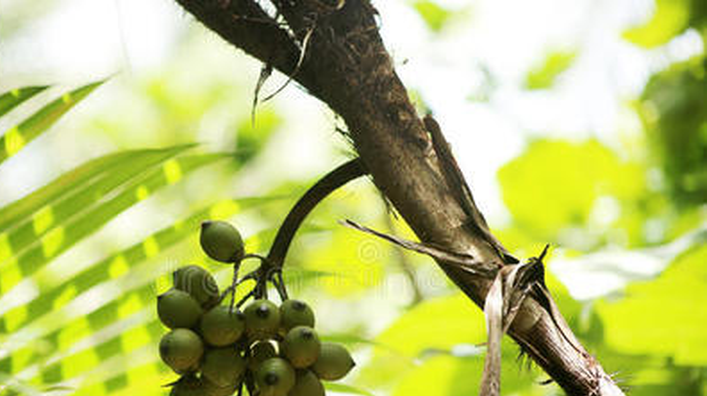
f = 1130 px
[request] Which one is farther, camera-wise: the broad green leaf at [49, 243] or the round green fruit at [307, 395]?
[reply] The broad green leaf
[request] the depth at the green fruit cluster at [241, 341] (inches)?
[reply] 17.6 in
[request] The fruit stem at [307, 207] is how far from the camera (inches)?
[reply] 17.1 in
